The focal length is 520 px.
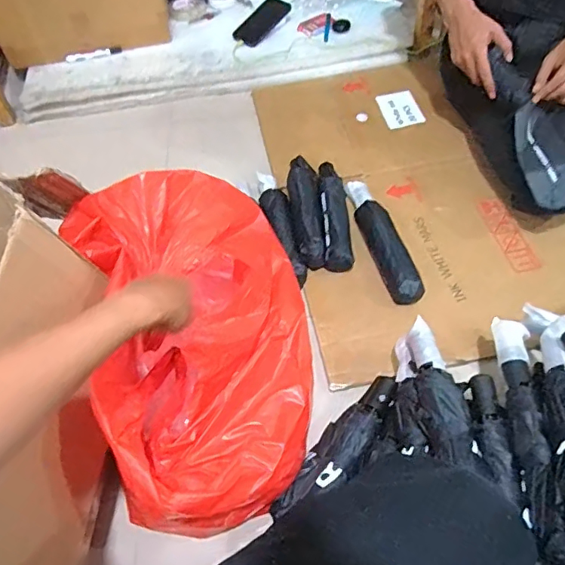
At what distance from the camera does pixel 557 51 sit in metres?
0.93

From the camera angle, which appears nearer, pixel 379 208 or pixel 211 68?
pixel 379 208

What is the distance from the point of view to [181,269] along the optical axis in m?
0.70

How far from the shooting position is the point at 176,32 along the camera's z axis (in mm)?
1420

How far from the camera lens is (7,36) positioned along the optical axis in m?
1.35

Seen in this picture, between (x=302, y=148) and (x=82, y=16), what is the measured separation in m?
0.69

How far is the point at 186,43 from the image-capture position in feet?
4.47

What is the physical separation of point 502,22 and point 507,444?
2.531 feet

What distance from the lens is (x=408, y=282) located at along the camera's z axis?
89.5cm

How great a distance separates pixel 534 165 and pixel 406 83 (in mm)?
462

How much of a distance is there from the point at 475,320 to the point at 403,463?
321mm

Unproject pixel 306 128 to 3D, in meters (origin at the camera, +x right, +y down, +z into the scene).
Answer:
(0.055, -0.352, 1.193)

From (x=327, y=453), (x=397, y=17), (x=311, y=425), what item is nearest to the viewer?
(x=327, y=453)

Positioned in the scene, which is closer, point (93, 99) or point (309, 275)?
point (309, 275)

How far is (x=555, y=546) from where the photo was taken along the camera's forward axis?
1.916 ft

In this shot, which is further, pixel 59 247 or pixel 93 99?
pixel 93 99

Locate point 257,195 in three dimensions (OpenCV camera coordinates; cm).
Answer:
(-5.3, -18.2, 109.5)

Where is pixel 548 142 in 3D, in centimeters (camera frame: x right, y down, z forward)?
(46.3, -24.4, 92.1)

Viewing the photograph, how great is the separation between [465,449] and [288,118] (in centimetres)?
85.0

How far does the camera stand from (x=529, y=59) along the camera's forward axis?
1028mm

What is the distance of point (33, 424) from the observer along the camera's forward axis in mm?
427

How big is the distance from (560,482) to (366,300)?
0.44 meters

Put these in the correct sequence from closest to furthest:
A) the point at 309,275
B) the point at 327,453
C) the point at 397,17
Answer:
1. the point at 327,453
2. the point at 309,275
3. the point at 397,17
